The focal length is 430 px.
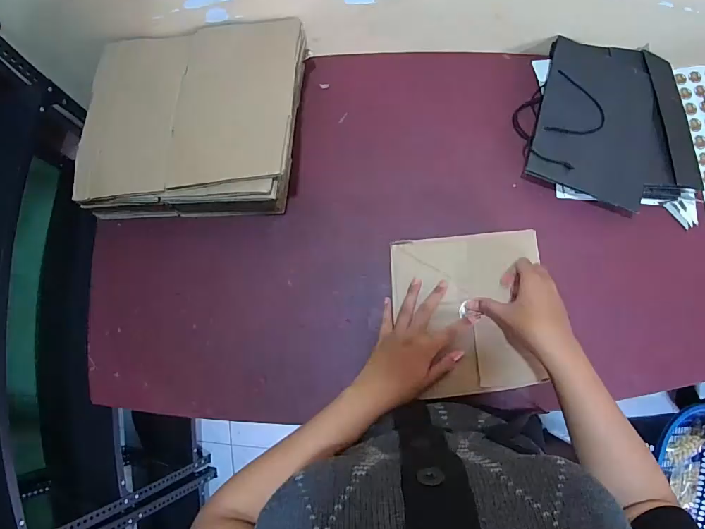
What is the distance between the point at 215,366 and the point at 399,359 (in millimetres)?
328

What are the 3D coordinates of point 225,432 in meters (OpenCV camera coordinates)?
(-0.461, 0.581, 1.394)

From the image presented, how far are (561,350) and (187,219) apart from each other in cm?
62.2

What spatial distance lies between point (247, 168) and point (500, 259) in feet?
1.206

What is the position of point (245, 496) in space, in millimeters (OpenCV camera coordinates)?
(-116, 230, 380)

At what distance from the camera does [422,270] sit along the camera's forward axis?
0.549m

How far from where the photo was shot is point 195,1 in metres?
0.591

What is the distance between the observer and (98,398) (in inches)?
25.99

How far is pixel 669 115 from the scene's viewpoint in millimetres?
595

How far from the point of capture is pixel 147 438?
52.86 inches

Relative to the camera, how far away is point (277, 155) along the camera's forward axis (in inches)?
22.70

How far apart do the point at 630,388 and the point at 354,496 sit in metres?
0.572

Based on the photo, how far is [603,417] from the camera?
363 millimetres

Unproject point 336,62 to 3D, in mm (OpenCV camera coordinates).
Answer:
(-40, -374, 749)

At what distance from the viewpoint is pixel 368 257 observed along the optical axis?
2.246 feet

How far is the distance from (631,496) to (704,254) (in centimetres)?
51.4

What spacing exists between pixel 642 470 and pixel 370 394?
313 mm

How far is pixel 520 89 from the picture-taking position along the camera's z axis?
69.7 centimetres

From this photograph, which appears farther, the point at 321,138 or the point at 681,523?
the point at 321,138
